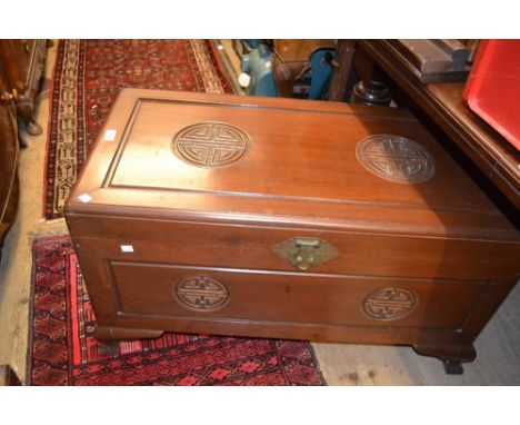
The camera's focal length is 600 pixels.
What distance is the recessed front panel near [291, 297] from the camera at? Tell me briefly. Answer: Along the camera's viewing axis, the recessed front panel near [291, 297] is 129 centimeters out.
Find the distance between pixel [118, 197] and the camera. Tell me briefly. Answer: The distance between the lens and pixel [118, 197] is 115 centimeters.
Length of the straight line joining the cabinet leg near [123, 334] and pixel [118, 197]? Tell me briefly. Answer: Pixel [118, 197] lies at a distance from the cabinet leg near [123, 334] of about 39 centimeters.
